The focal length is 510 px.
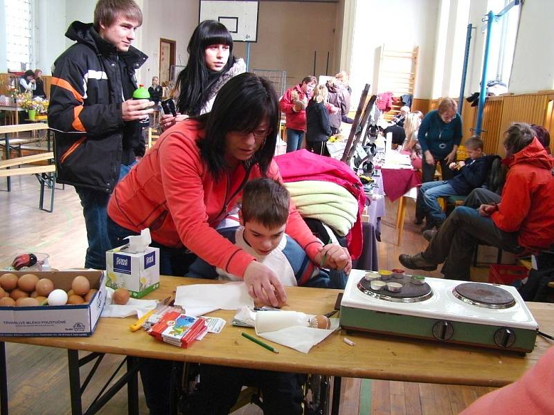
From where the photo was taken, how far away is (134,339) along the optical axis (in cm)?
111

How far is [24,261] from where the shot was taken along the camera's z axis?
1372 mm

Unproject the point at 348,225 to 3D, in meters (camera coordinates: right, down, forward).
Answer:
(0.28, 0.07, 1.96)

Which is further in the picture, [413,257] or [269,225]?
[413,257]

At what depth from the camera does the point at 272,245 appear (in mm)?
1475

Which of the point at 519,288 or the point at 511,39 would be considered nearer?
the point at 519,288

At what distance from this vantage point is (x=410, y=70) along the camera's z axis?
10.1 m

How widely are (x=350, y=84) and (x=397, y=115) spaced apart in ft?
7.05

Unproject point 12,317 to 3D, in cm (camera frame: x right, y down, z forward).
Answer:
(-57, 24, 110)

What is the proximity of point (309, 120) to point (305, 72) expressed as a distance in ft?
31.6

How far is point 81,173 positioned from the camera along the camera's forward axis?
2051 mm

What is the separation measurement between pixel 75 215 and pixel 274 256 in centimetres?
382

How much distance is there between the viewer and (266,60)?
50.1ft

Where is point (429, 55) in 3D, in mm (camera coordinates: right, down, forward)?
(3005, -2991, 10000)

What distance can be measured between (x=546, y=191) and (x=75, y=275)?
260 cm

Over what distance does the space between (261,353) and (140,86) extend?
1.54m

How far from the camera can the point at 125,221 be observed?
62.7 inches

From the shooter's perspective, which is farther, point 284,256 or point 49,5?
point 49,5

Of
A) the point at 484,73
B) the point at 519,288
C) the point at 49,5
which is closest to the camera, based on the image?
the point at 519,288

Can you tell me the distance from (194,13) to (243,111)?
14.9 metres

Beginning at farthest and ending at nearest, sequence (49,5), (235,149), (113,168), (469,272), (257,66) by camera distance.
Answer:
(257,66) > (49,5) > (469,272) > (113,168) > (235,149)

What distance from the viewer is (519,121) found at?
4602 millimetres

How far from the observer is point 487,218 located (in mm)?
3254
